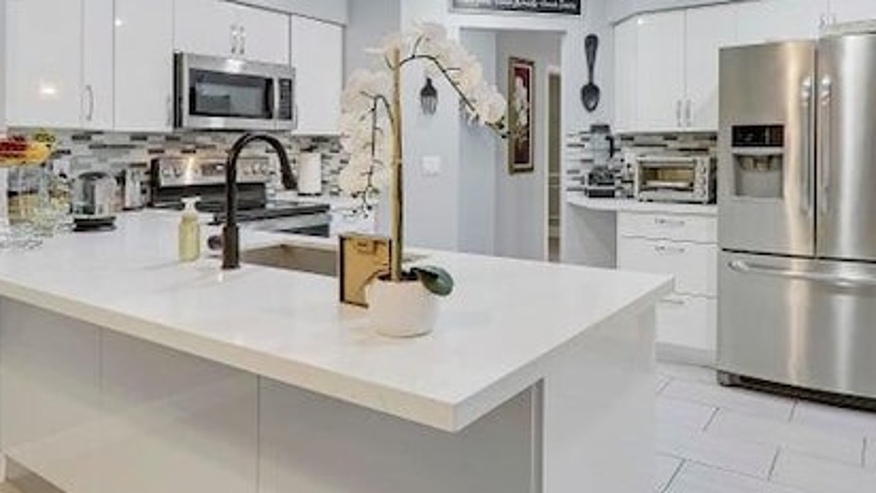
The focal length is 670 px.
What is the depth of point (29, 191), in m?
2.445
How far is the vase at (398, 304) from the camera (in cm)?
125.2
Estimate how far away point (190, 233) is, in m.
1.971
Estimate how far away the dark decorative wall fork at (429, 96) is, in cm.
444.9
